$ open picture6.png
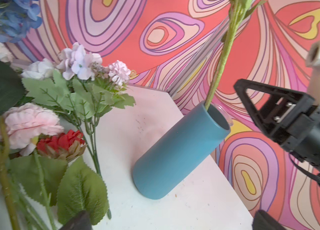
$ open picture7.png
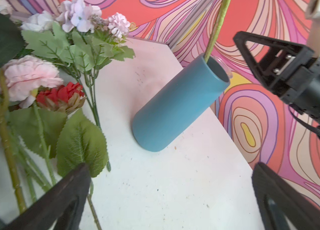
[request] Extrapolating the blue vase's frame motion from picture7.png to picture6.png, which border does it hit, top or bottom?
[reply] Bottom.
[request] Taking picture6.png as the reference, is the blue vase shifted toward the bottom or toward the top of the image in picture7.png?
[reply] Toward the top.
